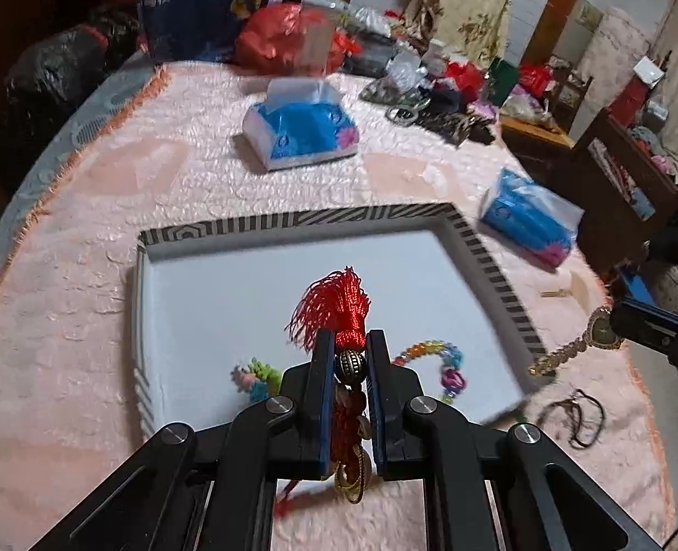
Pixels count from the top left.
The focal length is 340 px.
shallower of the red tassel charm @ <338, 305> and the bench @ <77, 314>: the red tassel charm
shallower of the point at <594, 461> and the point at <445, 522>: the point at <445, 522>
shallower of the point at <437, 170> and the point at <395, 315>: the point at <395, 315>
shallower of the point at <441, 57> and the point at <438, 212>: the point at <438, 212>
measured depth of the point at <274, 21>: 501 mm
